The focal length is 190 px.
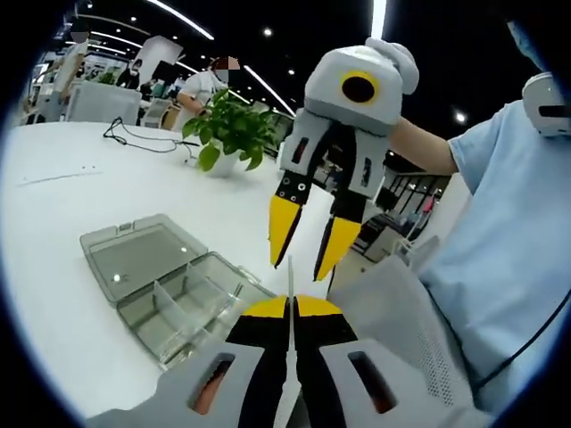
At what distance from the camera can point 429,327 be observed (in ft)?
0.499

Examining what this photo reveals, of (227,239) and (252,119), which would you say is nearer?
(227,239)

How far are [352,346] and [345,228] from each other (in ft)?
0.269

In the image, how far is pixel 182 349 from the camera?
0.131 metres

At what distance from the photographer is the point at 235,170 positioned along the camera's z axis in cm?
85.7

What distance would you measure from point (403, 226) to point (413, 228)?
27.7 centimetres

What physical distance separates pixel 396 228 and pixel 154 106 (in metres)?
4.231

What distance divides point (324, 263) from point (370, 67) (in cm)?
13.4

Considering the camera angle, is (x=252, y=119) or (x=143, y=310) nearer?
(x=143, y=310)

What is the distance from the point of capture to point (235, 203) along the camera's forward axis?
53.0cm

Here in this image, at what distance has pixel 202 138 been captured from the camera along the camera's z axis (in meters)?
0.545

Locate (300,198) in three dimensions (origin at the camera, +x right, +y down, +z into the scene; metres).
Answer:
(0.007, -0.010, 0.130)

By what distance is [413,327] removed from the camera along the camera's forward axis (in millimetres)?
175

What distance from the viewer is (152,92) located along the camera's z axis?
2.255 metres

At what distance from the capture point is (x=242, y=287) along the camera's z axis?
0.230 meters

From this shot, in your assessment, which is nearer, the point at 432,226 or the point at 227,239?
the point at 227,239

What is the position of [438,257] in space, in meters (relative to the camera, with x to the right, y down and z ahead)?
(0.226, 0.068, 0.216)

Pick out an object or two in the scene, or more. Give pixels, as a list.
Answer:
- thin clear divider (290, 295)
